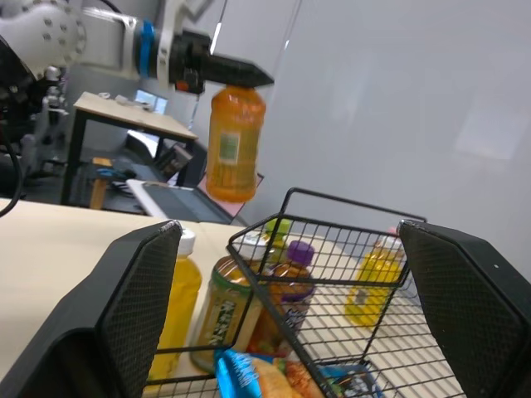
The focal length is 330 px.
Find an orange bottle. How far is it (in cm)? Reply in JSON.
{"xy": [238, 108], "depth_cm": 30.8}
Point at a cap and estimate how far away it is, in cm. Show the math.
Pixel: (301, 252)
Endpoints: (296, 262), (304, 242)
Span in the image = √((304 − 296)² + (262 − 242)²) = 22 px
Physical span ≈ 2.4 cm
Depth = focal length × physical span ÷ span in the image = 330 × 2.4 ÷ 22 = 36.0 cm
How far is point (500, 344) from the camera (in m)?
0.06
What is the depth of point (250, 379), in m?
0.25
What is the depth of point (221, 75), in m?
0.32
